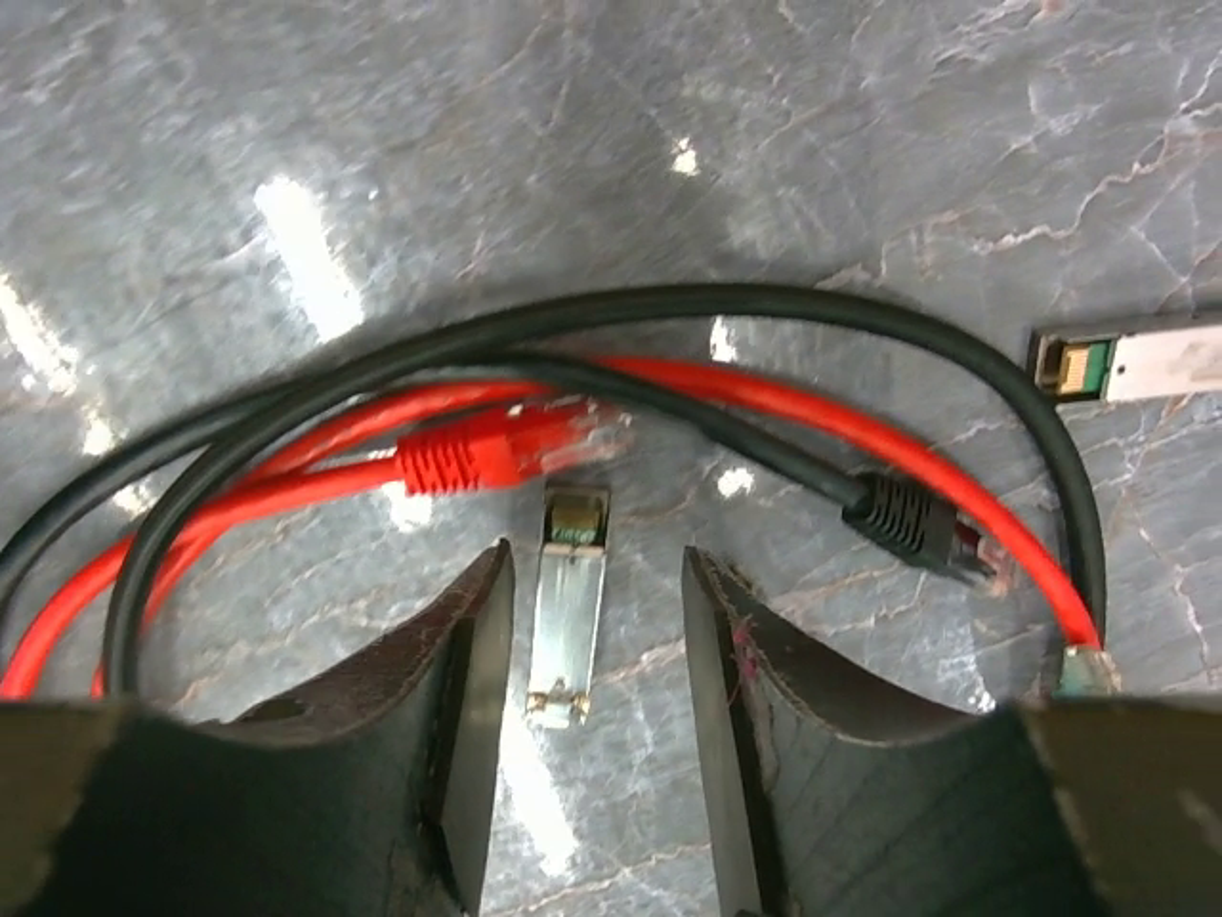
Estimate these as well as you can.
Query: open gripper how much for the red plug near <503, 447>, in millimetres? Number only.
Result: 14
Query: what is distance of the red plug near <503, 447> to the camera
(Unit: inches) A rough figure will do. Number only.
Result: 5
